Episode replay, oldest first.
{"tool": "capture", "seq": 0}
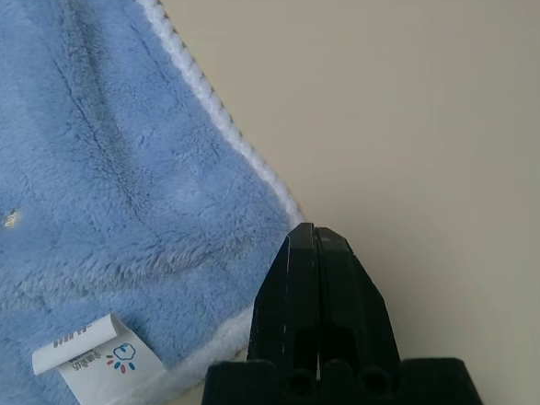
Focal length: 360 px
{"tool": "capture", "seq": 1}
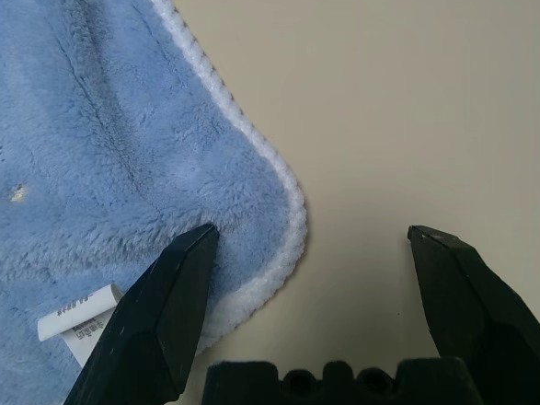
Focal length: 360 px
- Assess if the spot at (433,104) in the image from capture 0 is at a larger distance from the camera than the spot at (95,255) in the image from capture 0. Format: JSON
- {"value": true}
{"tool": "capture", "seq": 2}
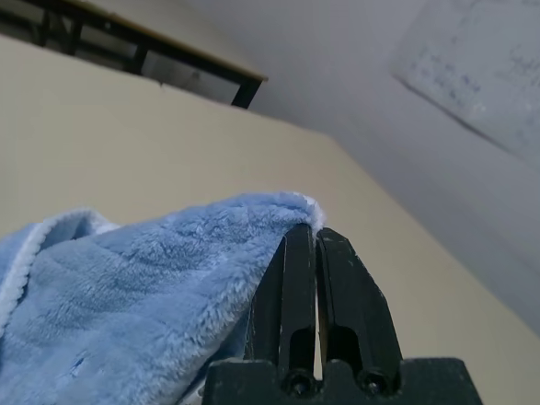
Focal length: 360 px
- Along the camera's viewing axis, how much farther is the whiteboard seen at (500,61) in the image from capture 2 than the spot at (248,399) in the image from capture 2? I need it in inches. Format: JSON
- {"value_in": 37.4}
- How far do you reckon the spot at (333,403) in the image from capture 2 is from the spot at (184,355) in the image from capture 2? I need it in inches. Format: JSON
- {"value_in": 2.9}
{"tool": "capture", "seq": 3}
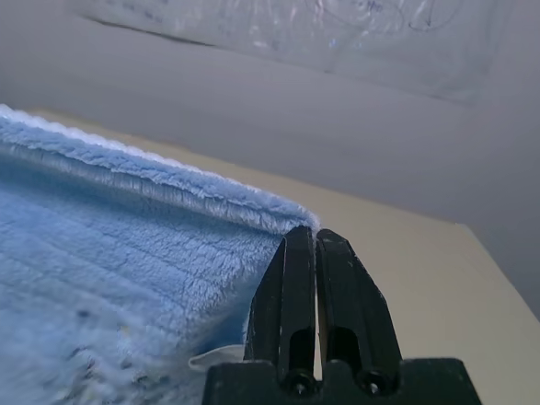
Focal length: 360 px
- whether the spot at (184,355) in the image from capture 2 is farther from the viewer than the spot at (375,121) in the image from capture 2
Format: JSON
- {"value": false}
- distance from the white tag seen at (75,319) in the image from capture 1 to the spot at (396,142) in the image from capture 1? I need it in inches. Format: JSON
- {"value_in": 4.9}
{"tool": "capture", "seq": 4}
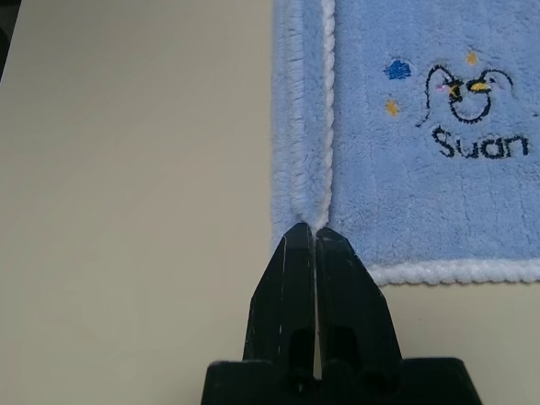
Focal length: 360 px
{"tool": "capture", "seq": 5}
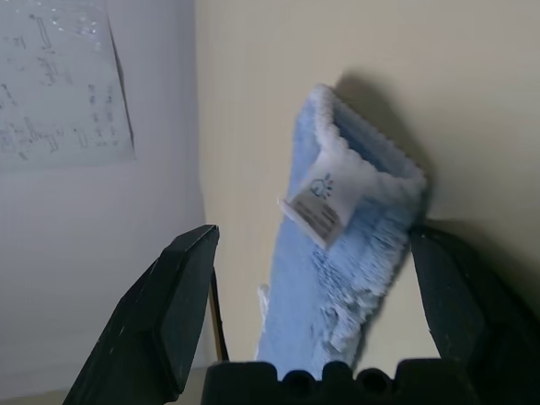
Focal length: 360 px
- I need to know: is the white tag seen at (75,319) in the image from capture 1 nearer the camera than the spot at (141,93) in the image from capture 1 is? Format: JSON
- {"value": true}
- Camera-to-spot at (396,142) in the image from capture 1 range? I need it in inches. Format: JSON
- {"value_in": 5.5}
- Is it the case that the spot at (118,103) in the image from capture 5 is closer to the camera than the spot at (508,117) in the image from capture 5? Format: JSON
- {"value": false}
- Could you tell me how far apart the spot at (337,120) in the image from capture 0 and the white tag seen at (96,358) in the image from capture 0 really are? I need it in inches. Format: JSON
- {"value_in": 4.5}
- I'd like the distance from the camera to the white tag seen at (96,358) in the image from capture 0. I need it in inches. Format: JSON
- {"value_in": 4.1}
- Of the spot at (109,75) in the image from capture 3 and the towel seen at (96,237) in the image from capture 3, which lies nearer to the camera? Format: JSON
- {"value": "towel seen at (96,237) in the image from capture 3"}
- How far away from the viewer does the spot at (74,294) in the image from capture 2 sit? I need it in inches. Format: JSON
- {"value_in": 6.0}
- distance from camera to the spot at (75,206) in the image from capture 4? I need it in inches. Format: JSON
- {"value_in": 5.6}
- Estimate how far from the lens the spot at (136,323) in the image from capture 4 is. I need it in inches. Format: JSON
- {"value_in": 5.2}
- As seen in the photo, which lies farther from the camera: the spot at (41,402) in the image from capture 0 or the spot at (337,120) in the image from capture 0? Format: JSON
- {"value": "spot at (337,120) in the image from capture 0"}
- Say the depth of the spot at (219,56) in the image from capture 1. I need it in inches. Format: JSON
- {"value_in": 5.3}
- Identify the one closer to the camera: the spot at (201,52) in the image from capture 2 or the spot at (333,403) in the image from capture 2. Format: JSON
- {"value": "spot at (333,403) in the image from capture 2"}
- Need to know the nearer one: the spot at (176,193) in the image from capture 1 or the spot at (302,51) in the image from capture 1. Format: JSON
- {"value": "spot at (176,193) in the image from capture 1"}
